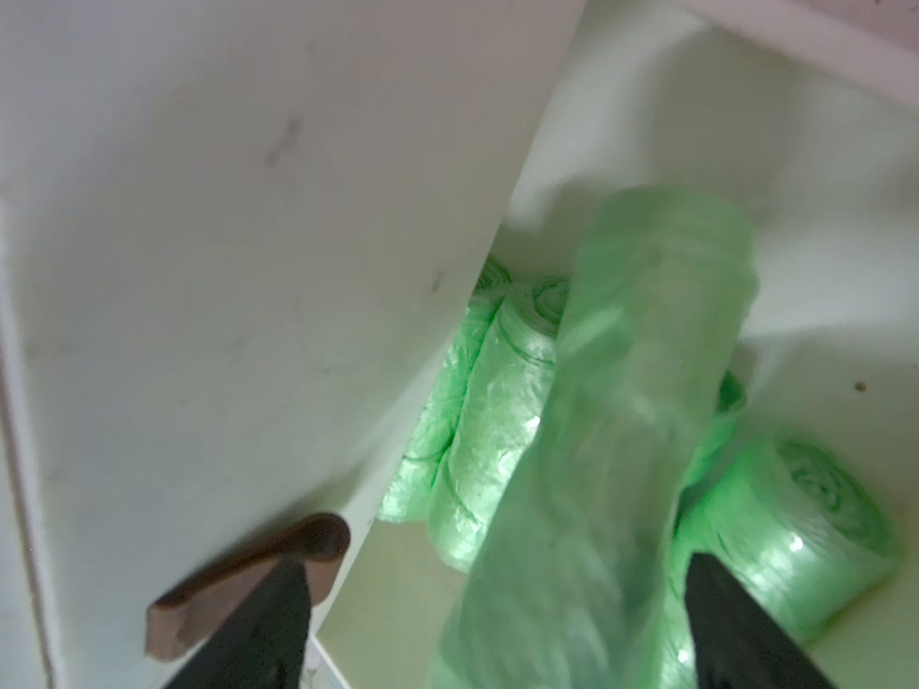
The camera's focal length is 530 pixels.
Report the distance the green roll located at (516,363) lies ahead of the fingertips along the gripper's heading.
0.07 m
